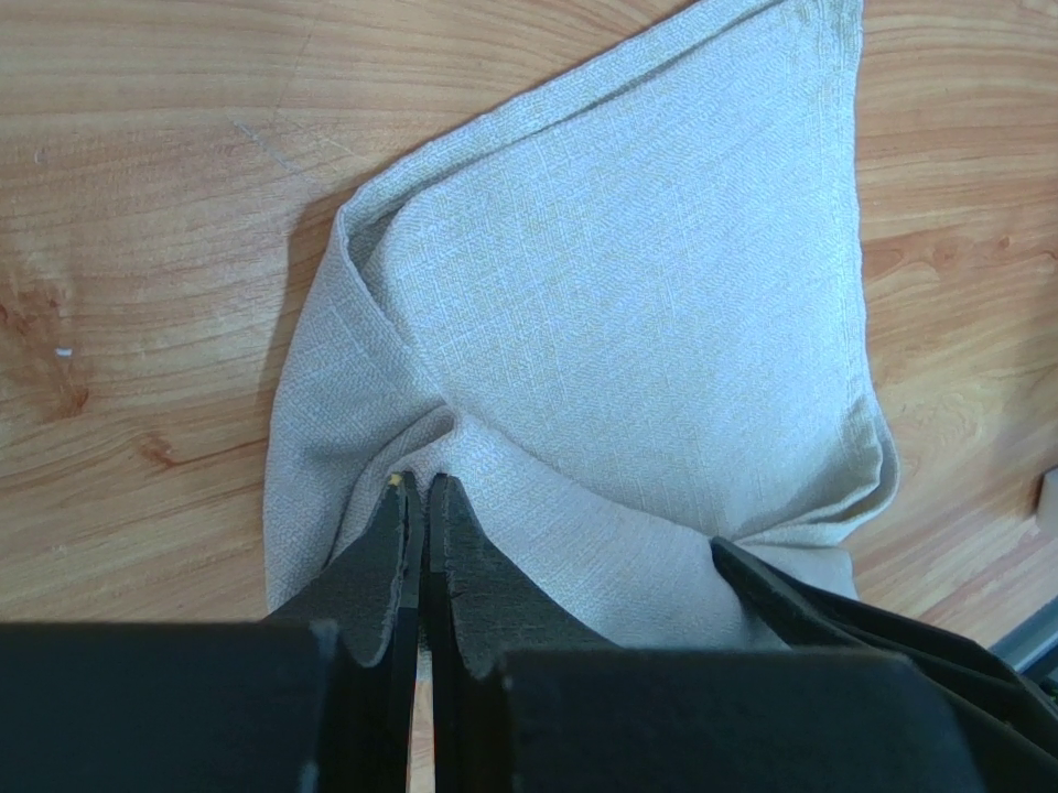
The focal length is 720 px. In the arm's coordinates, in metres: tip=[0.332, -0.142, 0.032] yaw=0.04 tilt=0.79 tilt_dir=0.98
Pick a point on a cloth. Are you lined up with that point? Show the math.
Cloth: pixel (580, 337)
Where the gripper would land if it went straight down: (390, 469)
Error right in the picture ≈ 0.058 m
Error up in the picture ≈ 0.025 m
Picture right, in the arm's axes = (cos(yaw), sin(yaw)) = (cos(0.04), sin(0.04)) = (0.999, 0.040)
Picture up, in the arm's axes = (-sin(yaw), cos(yaw)) = (-0.040, 0.999)
Move = error right × picture right + error up × picture up = 0.058 × (0.999, 0.040) + 0.025 × (-0.040, 0.999) = (0.057, 0.027) m
New position = tip + move = (0.332, -0.142) + (0.057, 0.027) = (0.389, -0.115) m
Length of the move = √(0.057² + 0.027²) = 0.063 m
Lined up (within 0.02 m)? 0.063 ≥ 0.02, so no
